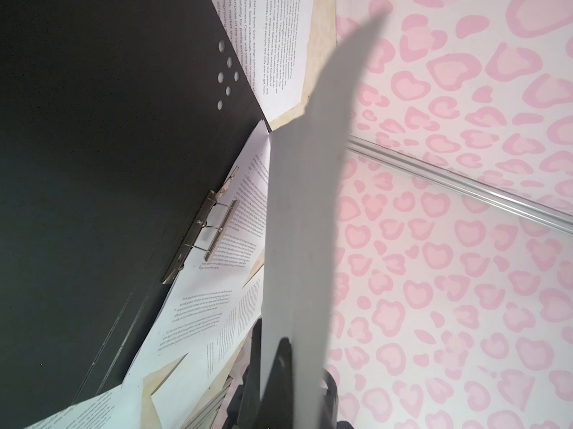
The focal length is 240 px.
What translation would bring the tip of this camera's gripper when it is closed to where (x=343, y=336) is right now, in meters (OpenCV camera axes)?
(0.155, 0.261, 0.558)

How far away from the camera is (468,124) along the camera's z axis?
0.467 metres

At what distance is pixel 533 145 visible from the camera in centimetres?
43.9

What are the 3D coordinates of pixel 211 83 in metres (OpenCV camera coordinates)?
(-0.061, -0.101, 0.198)

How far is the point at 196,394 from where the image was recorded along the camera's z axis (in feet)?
1.524

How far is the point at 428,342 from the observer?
60.3 cm

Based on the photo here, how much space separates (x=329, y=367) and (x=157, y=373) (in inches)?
18.98

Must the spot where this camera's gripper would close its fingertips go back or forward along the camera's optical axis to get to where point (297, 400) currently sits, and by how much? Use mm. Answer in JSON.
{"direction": "back", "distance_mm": 25}

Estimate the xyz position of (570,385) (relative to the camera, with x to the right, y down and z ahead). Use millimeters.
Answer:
(634, 358, 526)

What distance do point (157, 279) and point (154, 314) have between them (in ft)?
0.147

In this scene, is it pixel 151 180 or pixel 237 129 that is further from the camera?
pixel 237 129

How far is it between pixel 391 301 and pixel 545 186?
0.416 m

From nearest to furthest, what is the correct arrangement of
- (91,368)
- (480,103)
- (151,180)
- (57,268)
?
(57,268) < (151,180) < (91,368) < (480,103)

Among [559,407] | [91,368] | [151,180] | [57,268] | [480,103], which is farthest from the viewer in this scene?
[559,407]

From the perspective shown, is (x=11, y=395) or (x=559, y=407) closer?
(x=11, y=395)

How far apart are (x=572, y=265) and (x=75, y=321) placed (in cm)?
91.6

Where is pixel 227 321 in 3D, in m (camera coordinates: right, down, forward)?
(-0.113, 0.194, 0.465)

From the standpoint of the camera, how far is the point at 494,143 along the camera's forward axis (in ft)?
1.571

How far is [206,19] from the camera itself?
0.171m

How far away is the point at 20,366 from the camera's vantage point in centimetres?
15.2

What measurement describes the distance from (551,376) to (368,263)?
452 mm

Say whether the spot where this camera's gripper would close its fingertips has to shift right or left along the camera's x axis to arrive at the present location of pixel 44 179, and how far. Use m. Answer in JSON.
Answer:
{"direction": "left", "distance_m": 0.126}

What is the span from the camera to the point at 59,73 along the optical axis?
11.5 centimetres

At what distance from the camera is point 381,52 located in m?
0.416

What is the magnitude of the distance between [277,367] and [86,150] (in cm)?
14.9

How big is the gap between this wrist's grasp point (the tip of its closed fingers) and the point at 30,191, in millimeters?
146
